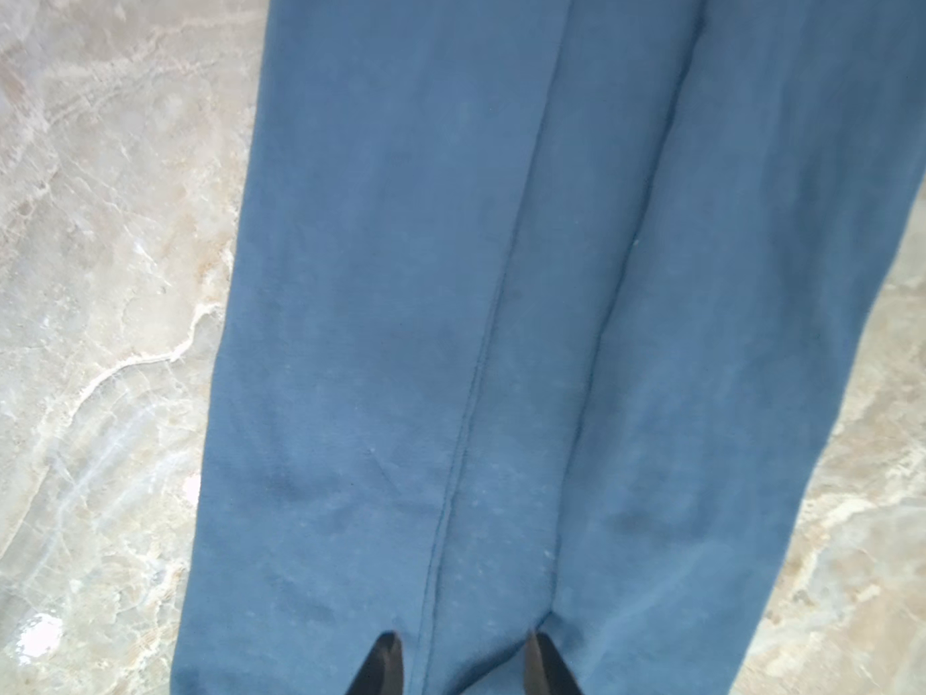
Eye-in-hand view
To point right at the blue cloth at (576,206), I need to shift 3.6 cm right and 7.2 cm up.
To be level with the blue cloth at (576,206), the gripper must still advance 12.0 cm.
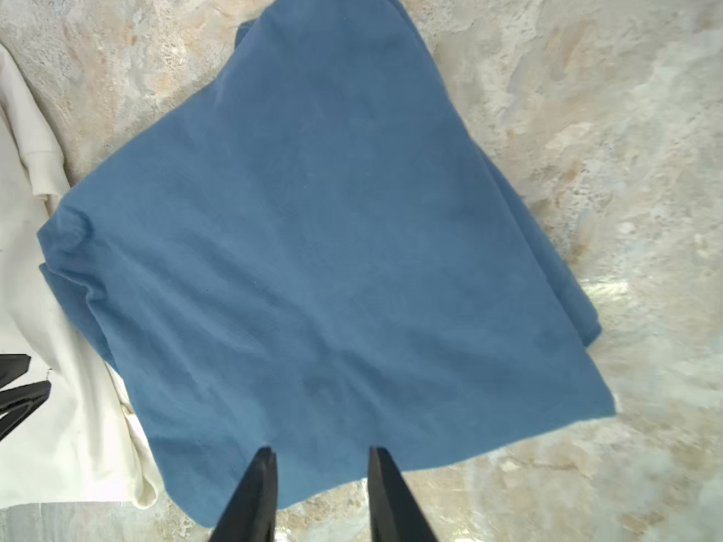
To be level with the blue cloth at (319,286), the gripper must still advance 9.8 cm.
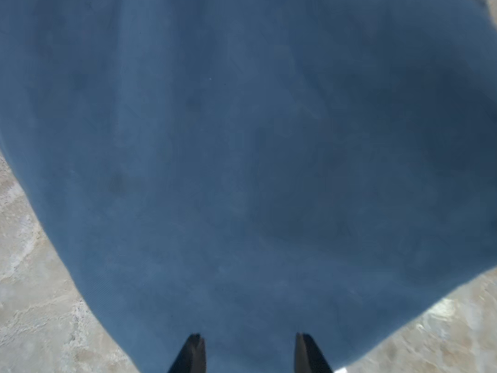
To be level with the blue cloth at (281,136), the gripper must still advance 8.1 cm.
